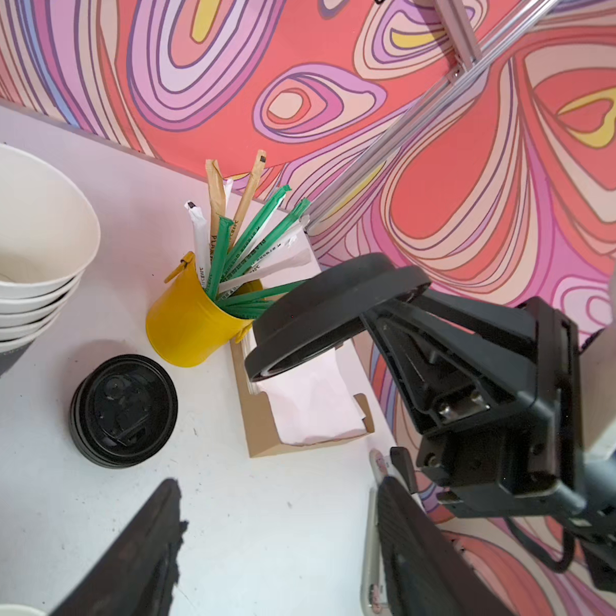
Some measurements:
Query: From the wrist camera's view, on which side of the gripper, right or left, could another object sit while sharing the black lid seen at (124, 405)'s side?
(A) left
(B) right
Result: A
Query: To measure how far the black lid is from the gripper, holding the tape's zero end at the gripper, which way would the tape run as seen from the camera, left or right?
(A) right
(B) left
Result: B
